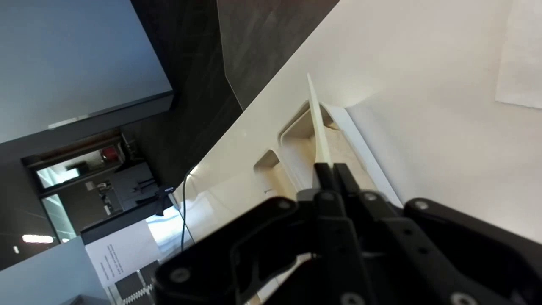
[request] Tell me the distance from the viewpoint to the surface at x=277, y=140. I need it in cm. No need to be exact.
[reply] Approximately 49 centimetres.
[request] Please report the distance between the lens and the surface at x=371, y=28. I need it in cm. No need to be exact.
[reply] Approximately 32 centimetres.
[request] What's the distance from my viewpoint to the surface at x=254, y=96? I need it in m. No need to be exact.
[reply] Approximately 2.34 metres.
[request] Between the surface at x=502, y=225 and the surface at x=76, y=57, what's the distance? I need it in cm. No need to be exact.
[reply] Approximately 385 centimetres.
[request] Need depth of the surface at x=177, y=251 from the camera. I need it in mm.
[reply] Approximately 1635 millimetres.
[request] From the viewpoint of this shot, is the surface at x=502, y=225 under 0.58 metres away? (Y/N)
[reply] Y.
